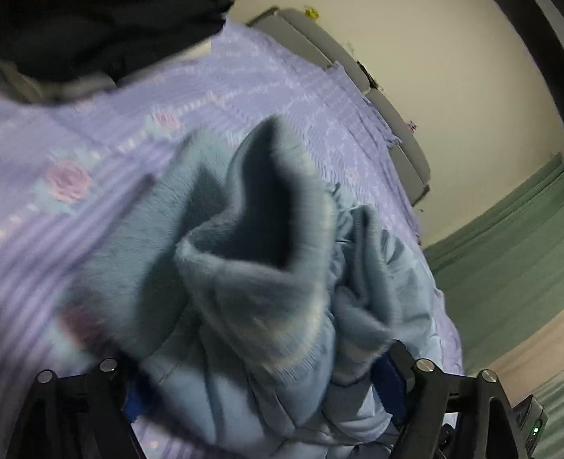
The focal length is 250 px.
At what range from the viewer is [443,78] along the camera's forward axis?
4.956ft

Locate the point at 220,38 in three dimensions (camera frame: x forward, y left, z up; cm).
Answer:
(39.2, 11.6, 39.1)

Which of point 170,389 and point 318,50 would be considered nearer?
point 170,389

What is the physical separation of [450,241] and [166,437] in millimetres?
2571

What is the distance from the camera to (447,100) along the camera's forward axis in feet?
5.233

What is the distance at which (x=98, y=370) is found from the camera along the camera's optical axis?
0.190 feet

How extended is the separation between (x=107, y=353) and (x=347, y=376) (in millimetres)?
95

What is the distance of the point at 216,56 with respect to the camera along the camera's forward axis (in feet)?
1.017

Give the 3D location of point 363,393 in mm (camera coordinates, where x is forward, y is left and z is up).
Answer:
(86, -36, -68)

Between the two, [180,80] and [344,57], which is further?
[344,57]

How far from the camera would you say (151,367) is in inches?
2.75

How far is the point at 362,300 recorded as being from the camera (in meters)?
0.095

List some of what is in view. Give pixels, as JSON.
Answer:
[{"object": "striped knit cuffs", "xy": [269, 265]}]

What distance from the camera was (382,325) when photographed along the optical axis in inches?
3.33

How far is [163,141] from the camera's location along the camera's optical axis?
14.1 centimetres

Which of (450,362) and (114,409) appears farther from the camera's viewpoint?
(450,362)

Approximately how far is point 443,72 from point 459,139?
602 mm

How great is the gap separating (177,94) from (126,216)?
13.4 cm
